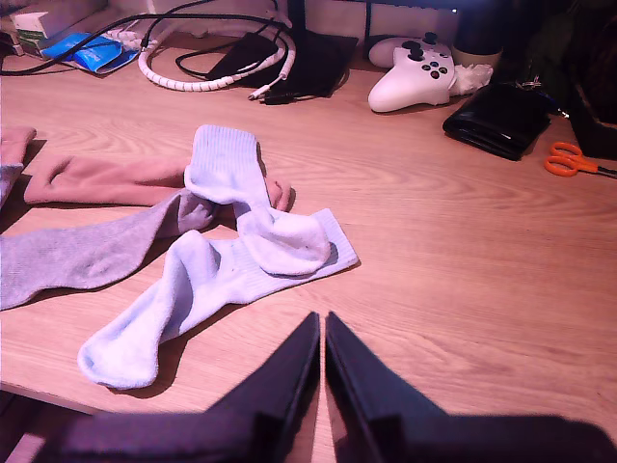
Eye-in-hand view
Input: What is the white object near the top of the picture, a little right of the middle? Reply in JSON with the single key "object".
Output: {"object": "game controller"}
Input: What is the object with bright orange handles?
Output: a pair of scissors
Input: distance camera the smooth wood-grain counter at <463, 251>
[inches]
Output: 15.1 in
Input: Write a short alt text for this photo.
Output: Pastel socks lie on a wooden desk in front of a robot gripper, with cables and other everyday items behind them.
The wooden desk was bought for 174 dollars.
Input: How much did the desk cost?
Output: 174 dollars
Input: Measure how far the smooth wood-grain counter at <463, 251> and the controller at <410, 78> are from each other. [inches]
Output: 9.7 in
